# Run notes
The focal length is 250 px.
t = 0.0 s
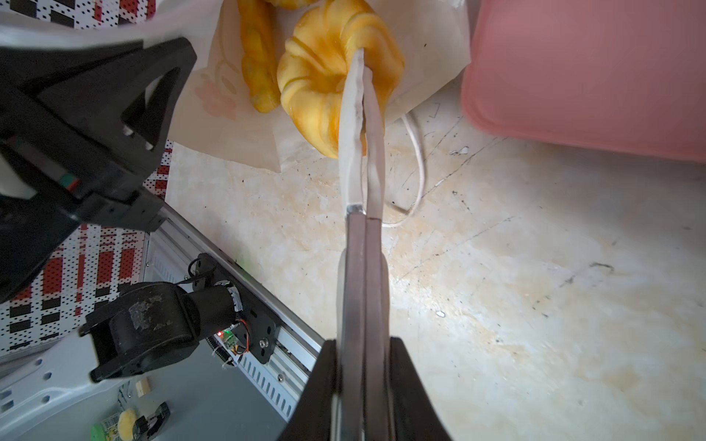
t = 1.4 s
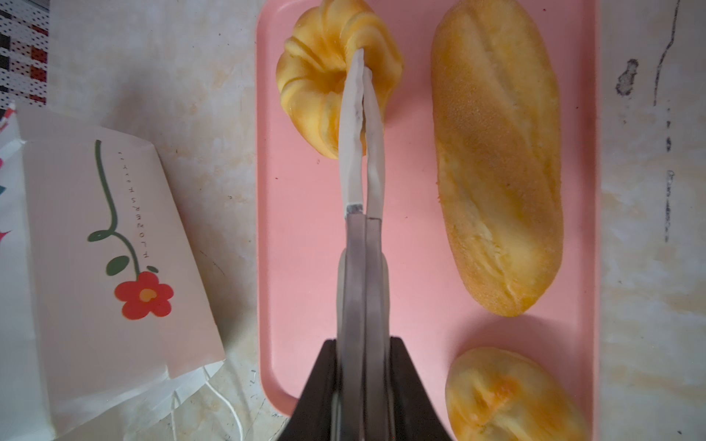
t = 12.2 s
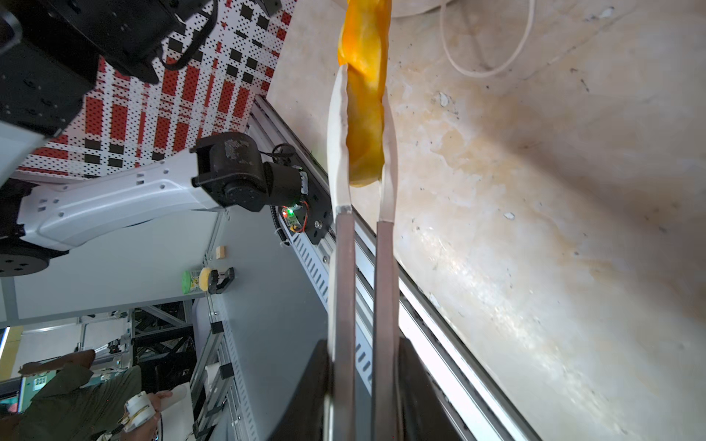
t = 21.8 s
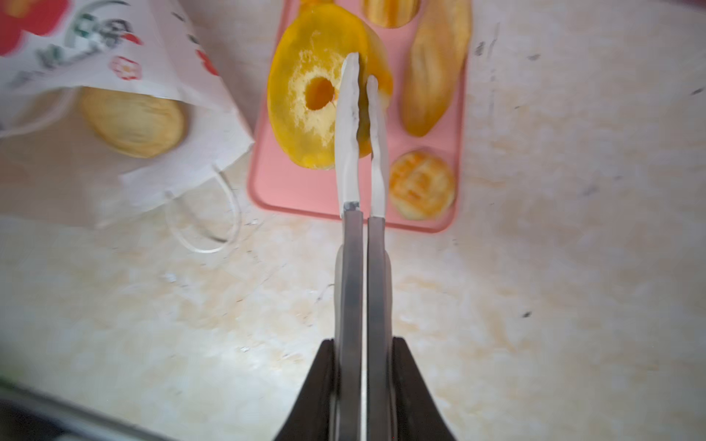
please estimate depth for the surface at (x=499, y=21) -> roughly 36.2cm
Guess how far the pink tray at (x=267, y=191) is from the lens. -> roughly 32.1cm
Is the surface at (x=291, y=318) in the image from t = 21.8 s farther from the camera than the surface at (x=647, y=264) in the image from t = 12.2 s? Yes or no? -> yes
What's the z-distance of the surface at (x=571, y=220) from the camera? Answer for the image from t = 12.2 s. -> roughly 17.6cm
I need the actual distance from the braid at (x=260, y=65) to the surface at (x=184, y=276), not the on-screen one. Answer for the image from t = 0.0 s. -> roughly 40.2cm
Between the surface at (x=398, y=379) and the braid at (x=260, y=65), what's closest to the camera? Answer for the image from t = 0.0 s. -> the surface at (x=398, y=379)
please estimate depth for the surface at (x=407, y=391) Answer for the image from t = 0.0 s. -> roughly 6.0cm
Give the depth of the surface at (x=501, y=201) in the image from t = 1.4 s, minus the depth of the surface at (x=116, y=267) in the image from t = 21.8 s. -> -16.9cm
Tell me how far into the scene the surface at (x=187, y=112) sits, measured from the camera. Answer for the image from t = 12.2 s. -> roughly 54.1cm
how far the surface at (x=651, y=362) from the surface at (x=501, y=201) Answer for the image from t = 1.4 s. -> roughly 14.5cm
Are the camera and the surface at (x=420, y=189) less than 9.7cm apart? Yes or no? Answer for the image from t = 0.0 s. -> no
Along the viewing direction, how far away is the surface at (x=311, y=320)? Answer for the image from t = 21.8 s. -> roughly 29.7cm
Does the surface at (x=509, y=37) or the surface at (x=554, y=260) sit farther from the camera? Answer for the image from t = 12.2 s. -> the surface at (x=509, y=37)
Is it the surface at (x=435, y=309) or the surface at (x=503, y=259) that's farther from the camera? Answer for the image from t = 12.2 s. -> the surface at (x=435, y=309)
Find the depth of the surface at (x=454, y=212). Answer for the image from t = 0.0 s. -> roughly 22.5cm
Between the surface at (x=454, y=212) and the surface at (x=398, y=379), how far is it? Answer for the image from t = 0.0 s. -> roughly 18.3cm
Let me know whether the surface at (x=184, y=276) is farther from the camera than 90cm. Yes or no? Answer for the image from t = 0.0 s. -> no
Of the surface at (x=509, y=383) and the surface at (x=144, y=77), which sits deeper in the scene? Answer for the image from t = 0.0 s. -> the surface at (x=509, y=383)
